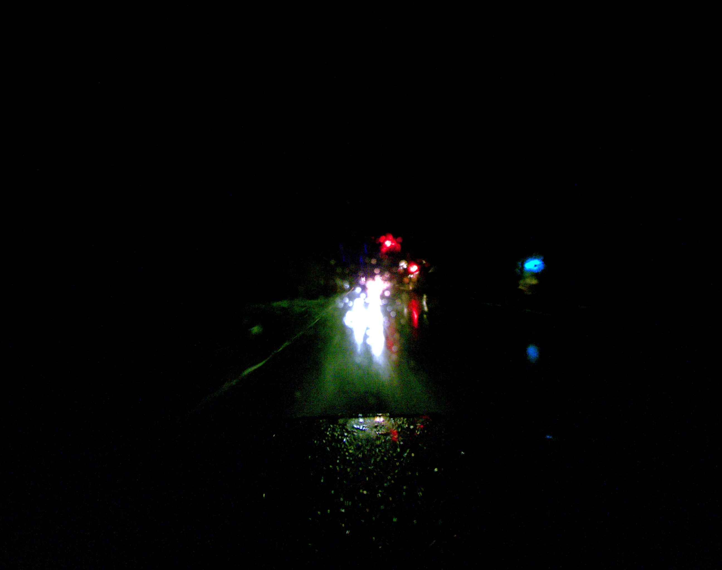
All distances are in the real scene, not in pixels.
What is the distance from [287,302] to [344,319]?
441 inches

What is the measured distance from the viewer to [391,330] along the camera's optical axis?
868 cm

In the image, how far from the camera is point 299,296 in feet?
81.0

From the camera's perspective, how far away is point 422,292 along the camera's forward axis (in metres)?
28.1

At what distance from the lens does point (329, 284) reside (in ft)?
100

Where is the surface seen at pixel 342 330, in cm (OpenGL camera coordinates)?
(-71, -151, -893)

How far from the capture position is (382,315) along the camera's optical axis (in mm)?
12285

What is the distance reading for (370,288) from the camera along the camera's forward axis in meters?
25.1

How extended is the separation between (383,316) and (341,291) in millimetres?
19636

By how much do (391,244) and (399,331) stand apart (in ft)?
91.0

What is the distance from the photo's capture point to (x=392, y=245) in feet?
115

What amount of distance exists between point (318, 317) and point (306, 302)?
31.6 ft

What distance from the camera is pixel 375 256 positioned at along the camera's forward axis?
51116mm

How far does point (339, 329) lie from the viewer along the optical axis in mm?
9313

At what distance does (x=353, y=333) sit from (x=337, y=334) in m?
0.50

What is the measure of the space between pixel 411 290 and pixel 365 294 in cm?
1083

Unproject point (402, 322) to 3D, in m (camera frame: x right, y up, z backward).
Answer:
(1.63, -1.40, -10.16)

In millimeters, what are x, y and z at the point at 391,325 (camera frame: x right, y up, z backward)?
(1091, -1419, -9522)
